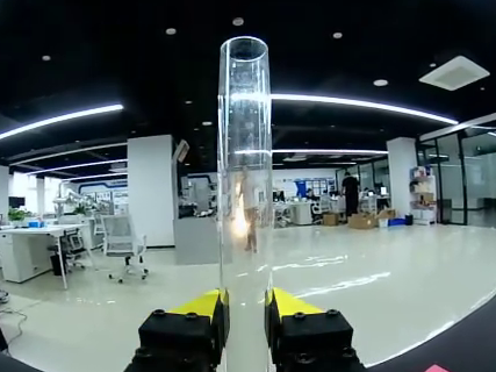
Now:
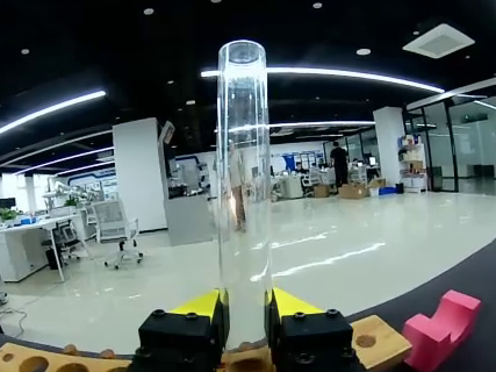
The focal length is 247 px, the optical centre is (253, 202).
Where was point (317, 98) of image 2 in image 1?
[332, 126]
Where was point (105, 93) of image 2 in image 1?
[122, 106]
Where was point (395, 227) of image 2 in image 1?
[401, 260]
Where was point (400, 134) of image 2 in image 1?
[412, 165]
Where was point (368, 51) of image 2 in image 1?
[385, 82]
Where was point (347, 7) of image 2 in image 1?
[366, 36]
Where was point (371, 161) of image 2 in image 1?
[382, 190]
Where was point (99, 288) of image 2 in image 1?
[101, 300]
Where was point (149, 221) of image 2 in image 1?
[157, 237]
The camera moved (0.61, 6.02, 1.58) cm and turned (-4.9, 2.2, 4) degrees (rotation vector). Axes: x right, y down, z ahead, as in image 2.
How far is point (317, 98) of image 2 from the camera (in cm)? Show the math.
In image 1: (332, 126)
Lens distortion: too large to triangulate
Depth by eye ≈ 502.4 cm
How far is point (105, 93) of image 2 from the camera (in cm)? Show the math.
In image 1: (122, 106)
Lens distortion: too large to triangulate
Depth by eye ≈ 319.7 cm
